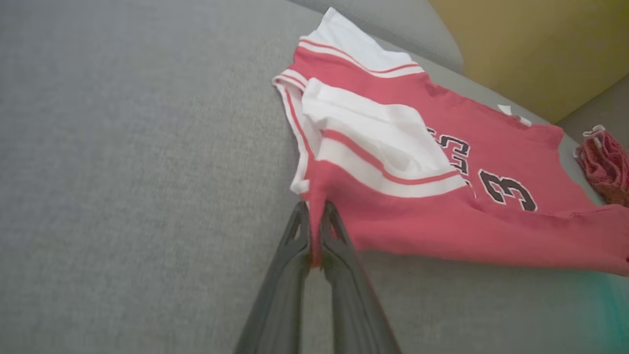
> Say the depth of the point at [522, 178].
28 cm
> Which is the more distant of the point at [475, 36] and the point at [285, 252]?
the point at [475, 36]
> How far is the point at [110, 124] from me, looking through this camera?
15 cm
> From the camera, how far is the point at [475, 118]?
32 cm
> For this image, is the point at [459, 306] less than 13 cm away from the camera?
no
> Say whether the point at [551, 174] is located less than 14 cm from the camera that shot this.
no
